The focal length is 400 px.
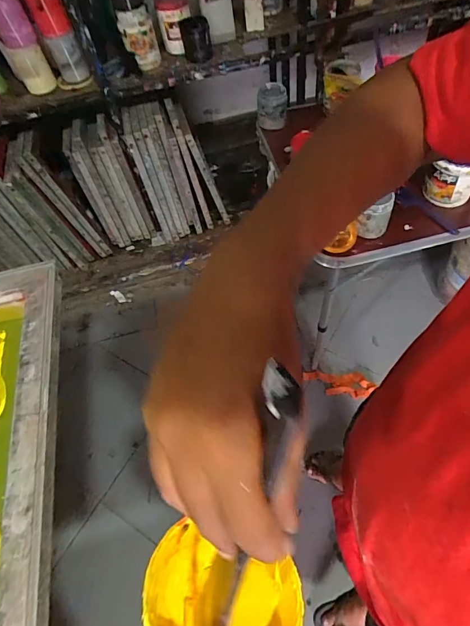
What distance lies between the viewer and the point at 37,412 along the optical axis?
489 millimetres

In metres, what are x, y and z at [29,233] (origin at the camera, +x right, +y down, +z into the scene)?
(-0.721, -0.286, 1.443)

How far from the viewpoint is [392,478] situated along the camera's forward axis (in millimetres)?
299

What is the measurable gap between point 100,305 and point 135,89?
0.882 meters

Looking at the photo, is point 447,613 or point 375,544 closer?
point 447,613

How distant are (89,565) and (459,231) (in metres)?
1.347

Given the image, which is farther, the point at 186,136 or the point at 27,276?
the point at 186,136

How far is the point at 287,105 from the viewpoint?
1051 mm

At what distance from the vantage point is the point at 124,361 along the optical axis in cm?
159.5

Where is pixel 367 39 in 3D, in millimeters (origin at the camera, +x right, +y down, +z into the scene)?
(401, -828, 1135)

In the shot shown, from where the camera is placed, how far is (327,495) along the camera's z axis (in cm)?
123.5

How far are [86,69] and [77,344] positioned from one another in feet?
3.525

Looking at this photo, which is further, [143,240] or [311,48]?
[143,240]

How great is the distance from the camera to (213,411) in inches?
6.63

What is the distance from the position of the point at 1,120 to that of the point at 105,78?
1.072 ft

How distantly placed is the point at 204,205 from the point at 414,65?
137.7 cm

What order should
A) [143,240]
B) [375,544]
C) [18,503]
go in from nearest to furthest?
[375,544] < [18,503] < [143,240]

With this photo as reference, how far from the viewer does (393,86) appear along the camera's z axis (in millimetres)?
264

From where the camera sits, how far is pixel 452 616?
0.861ft

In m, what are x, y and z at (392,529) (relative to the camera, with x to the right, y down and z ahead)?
(0.114, 0.155, 0.300)

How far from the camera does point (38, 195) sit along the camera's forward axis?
1.337m

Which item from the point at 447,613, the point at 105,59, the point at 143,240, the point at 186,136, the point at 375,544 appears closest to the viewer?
the point at 447,613

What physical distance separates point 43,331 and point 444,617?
0.503m
